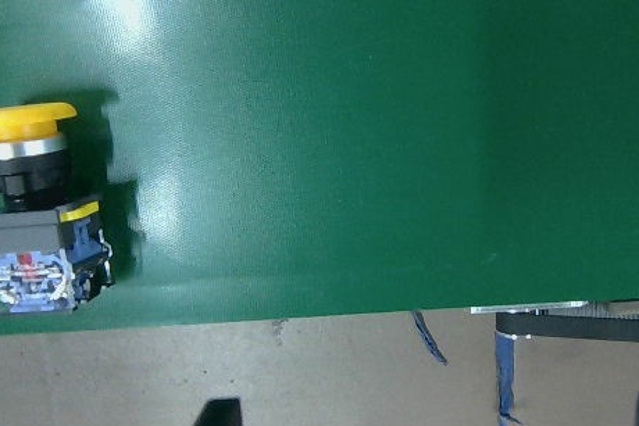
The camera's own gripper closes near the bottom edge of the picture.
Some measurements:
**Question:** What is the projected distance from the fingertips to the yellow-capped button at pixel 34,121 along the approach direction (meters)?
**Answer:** 0.091 m

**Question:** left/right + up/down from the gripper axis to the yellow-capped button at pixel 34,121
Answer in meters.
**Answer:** Left by 0.145 m and up by 0.069 m

